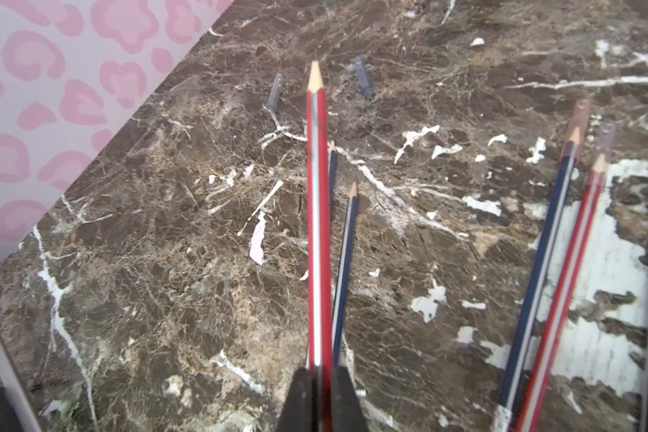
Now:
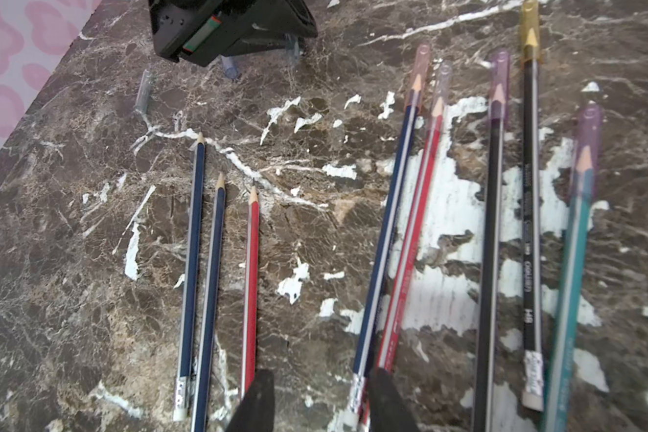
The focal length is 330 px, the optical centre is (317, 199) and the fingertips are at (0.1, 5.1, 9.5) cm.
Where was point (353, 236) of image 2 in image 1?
[496, 271]
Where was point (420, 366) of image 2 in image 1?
[571, 415]
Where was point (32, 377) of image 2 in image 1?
[153, 331]
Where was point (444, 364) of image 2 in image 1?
[600, 420]
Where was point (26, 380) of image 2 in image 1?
[147, 332]
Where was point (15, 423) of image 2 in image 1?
[135, 369]
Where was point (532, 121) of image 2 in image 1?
out of view
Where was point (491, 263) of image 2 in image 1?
out of view
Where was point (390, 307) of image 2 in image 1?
[542, 351]
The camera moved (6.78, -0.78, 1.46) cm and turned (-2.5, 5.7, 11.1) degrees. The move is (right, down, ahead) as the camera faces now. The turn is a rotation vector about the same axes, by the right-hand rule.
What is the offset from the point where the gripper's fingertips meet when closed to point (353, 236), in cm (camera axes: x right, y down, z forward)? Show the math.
Same point in image 1: (496, 271)
Lens distortion: small
With the camera's turn undone = (496, 271) rotated by (2.5, -5.7, -11.1) degrees = (463, 222)
Shift in x = 463 − 353 = 110 px
Pixels from centre = 463 − 317 = 146 px
Depth = (focal length × move right − pixels from centre × move ahead) / shift = (330 × 6.78 − 146 × 1.46) / 110 = (2237.4 − 213.16) / 110 = 2024.24 / 110 = 18.4 cm
Right of the camera ≈ 2.1 cm
Down from the camera ≈ 1.9 cm
Offset = (right, down, depth) − fingertips = (2.1, 1.9, 18.4) − (0.1, 5.1, 9.5) = (2.0, -3.2, 8.9) cm
Between the fingers? no
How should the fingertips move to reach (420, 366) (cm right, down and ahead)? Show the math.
Same point in image 1: (571, 415)
Lens distortion: small
With the camera's turn undone = (571, 415) rotated by (2.5, -5.7, -11.1) degrees = (549, 336)
Shift in x = 549 − 420 = 129 px
Pixels from centre = 549 − 317 = 232 px
Depth = (focal length × move right − pixels from centre × move ahead) / shift = (330 × 6.78 − 232 × 1.46) / 129 = (2237.4 − 338.72) / 129 = 1898.68 / 129 = 14.7 cm
Right of the camera ≈ 4.6 cm
Down from the camera ≈ 6.9 cm
Offset = (right, down, depth) − fingertips = (4.6, 6.9, 14.7) − (0.1, 5.1, 9.5) = (4.5, 1.8, 5.2) cm
Between the fingers? no
